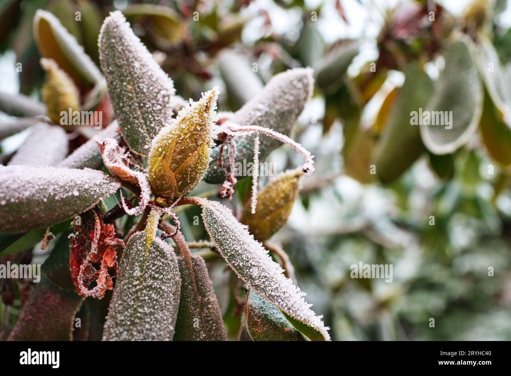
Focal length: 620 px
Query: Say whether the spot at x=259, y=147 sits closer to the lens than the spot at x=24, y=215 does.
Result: no
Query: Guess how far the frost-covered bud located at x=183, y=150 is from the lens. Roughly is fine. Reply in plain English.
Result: 17 cm or so.
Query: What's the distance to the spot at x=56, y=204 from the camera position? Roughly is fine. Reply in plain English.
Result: It's about 16 cm away.
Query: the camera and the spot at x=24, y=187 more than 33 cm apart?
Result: no
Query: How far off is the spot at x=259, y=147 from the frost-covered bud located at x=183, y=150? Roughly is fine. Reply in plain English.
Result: approx 5 cm
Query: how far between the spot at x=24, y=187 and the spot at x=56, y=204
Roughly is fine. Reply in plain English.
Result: They're about 1 cm apart.
